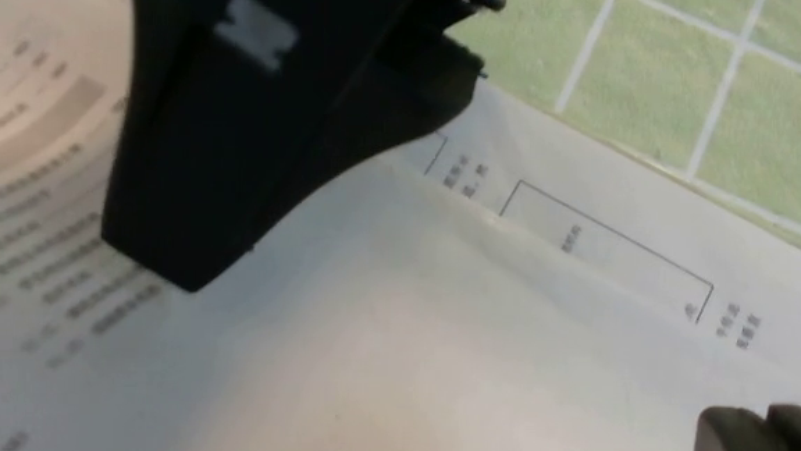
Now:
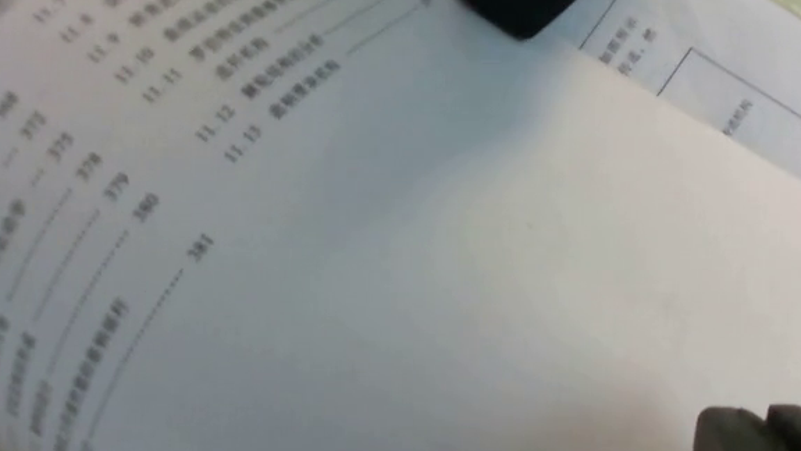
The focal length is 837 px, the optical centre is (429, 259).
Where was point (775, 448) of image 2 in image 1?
on the gripper
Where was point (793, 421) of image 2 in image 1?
on the gripper
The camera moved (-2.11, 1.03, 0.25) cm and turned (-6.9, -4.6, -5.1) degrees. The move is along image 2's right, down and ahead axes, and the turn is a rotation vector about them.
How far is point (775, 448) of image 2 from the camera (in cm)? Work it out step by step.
Match in image 1: it moves with the camera, so can't triangulate
Depth by eye ≈ 9.7 cm
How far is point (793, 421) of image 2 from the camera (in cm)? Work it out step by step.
Match in image 1: it moves with the camera, so can't triangulate
Depth by eye ≈ 10.5 cm
